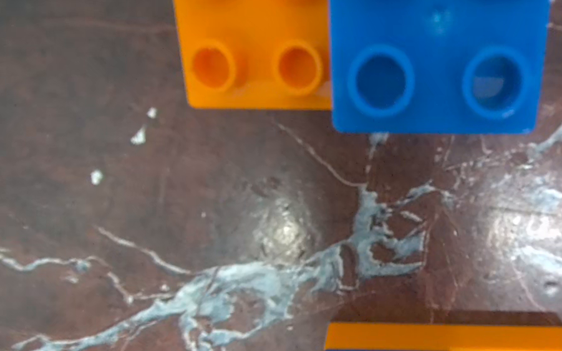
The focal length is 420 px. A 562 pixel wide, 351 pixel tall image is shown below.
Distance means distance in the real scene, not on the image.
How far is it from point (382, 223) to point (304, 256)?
0.022 meters

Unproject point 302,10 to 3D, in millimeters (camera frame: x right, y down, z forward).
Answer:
(5, -28, 79)

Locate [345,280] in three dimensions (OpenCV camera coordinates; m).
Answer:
(0.017, 0.026, 0.107)

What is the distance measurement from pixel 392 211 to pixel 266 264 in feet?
0.115

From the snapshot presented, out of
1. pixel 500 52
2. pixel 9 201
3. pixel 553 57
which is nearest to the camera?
pixel 500 52

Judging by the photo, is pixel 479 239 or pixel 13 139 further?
pixel 13 139

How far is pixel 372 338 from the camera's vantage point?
10.3 centimetres

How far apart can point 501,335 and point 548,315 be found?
0.046 ft

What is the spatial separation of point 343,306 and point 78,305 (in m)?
0.071

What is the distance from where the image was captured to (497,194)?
9.0cm

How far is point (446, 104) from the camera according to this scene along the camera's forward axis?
5.9 cm

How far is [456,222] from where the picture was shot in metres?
0.095

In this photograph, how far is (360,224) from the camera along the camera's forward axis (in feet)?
0.331

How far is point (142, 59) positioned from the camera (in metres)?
0.103

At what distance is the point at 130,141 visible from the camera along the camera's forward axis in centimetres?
10.9

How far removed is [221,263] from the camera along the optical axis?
11.4 cm

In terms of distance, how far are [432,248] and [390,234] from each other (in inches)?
0.44

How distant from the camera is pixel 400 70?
2.29 inches

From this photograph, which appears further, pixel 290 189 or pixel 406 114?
pixel 290 189

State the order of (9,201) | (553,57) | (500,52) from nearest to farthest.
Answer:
(500,52) → (553,57) → (9,201)

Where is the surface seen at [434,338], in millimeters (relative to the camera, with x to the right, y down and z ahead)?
(39, 39, 99)

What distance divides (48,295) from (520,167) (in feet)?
0.413

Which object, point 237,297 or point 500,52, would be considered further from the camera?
point 237,297
